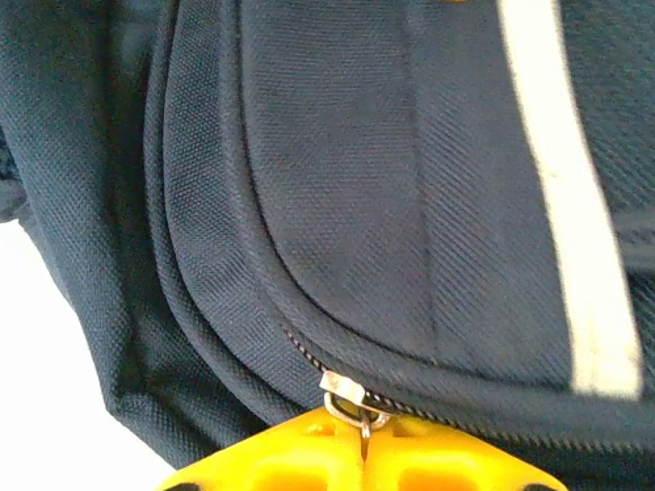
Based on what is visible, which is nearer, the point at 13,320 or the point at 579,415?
the point at 579,415

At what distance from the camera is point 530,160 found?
0.068 metres

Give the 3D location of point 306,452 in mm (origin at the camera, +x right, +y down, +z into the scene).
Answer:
(-3, 29, 73)

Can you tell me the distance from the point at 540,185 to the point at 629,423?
0.032 m

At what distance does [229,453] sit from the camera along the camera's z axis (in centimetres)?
7.4

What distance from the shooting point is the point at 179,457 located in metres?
0.116

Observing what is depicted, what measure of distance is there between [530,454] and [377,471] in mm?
25

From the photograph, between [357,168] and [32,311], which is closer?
[357,168]

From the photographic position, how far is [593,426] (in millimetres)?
62

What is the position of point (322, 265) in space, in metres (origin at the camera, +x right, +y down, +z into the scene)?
(-0.001, 0.003, 0.078)

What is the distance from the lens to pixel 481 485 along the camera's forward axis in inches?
2.63

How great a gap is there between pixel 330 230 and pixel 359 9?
0.037 metres

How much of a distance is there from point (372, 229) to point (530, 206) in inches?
0.90

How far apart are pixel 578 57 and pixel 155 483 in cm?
17.1

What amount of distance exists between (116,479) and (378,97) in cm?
15.5

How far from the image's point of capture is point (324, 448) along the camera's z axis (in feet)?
0.244

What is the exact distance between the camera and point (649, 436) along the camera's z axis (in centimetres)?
6.1

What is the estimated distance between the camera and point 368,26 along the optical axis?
0.270 feet

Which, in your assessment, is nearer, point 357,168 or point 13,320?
point 357,168

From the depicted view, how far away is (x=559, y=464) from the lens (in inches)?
3.00

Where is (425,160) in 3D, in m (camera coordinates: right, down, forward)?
(0.015, -0.013, 0.075)
